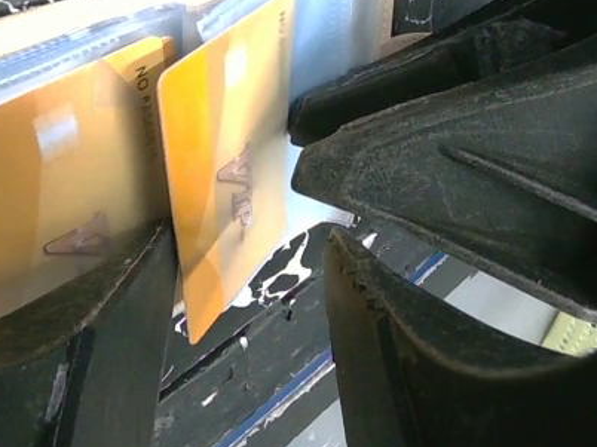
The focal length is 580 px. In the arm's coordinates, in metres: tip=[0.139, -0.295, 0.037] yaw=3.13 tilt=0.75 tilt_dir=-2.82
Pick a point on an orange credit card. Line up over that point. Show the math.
Orange credit card: pixel (223, 97)
Where the gripper would land: (222, 215)
Gap right in the image ≈ 0.004 m
Gap up in the image ≈ 0.033 m
Image right, in the arm's axes = (cos(yaw), sin(yaw)) = (cos(3.13), sin(3.13)) = (-1.000, 0.012)
Image up, in the arm's axes = (-sin(yaw), cos(yaw)) = (-0.012, -1.000)
Move = gap right × image right + gap up × image up = 0.004 × (-1.000, 0.012) + 0.033 × (-0.012, -1.000) = (-0.004, -0.033) m
Target = tip + move = (0.139, -0.295) + (-0.004, -0.033) = (0.135, -0.328) m
Length of the move = √((-0.004)² + (-0.033)²) = 0.033 m
Lined up already (within 0.02 m)? 0.033 ≥ 0.02, so no
